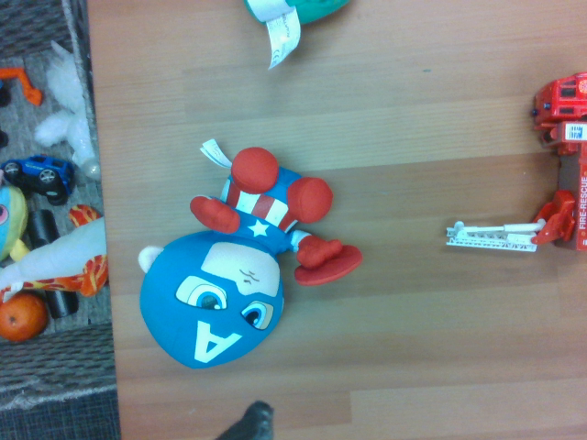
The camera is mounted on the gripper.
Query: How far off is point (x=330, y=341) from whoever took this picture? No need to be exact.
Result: Point (x=330, y=341) sits about 0.45 m away.
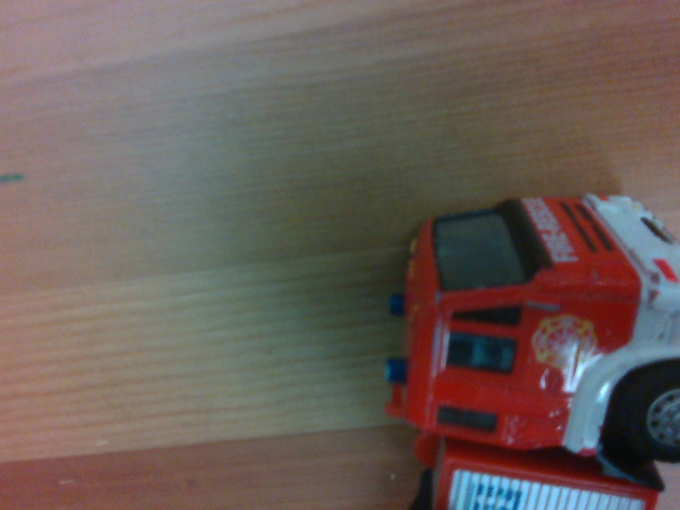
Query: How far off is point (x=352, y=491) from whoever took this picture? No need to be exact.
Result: Point (x=352, y=491) sits about 0.14 m away.
